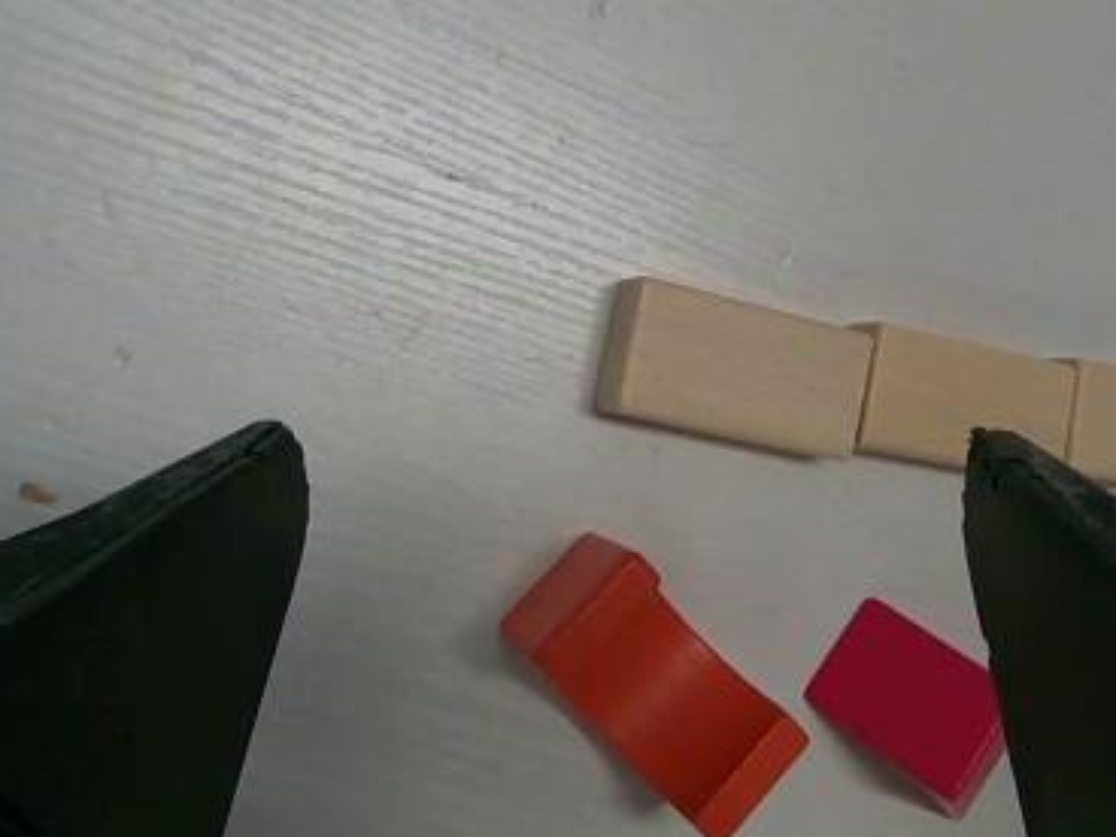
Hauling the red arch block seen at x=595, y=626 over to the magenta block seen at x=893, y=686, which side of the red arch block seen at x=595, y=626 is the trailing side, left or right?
Left.

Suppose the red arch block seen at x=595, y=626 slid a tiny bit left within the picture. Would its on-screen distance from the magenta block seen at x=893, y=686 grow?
Yes.

